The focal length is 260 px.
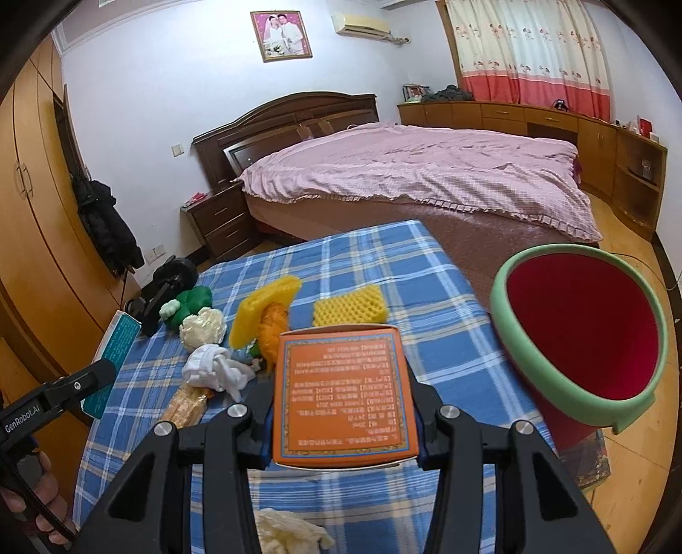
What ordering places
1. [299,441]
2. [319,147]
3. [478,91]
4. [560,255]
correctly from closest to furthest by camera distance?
[299,441]
[560,255]
[319,147]
[478,91]

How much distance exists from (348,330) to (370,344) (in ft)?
0.03

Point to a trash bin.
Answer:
(580, 337)

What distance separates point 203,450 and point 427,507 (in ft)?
0.51

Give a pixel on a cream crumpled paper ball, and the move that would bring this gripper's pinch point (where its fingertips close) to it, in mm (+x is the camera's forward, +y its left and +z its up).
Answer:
(203, 328), offset (149, 166, -2)

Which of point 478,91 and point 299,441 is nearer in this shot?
point 299,441

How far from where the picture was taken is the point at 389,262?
1.185 feet

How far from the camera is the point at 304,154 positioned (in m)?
1.68

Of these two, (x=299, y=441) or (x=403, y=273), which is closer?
(x=299, y=441)

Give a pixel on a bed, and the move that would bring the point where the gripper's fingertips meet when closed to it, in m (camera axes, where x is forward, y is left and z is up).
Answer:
(418, 171), offset (0.708, -0.273, 0.487)

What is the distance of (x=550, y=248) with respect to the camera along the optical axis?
10.40 inches

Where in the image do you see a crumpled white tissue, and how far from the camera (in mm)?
(215, 369), 232 mm

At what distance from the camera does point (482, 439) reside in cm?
6.2

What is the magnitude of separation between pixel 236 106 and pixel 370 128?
126.9 centimetres

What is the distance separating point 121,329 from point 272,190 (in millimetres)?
1438

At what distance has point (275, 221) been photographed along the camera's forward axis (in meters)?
1.55

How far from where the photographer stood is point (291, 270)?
406 mm

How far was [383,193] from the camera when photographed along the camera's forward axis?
2.939 ft

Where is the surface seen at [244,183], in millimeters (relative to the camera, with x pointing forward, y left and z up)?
(1637, 689, 794)

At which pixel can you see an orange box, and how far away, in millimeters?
(343, 392), 78 millimeters

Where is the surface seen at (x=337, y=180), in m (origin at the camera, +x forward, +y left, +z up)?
(1.076, 0.019, 0.508)

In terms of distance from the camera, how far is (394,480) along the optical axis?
5.94 inches
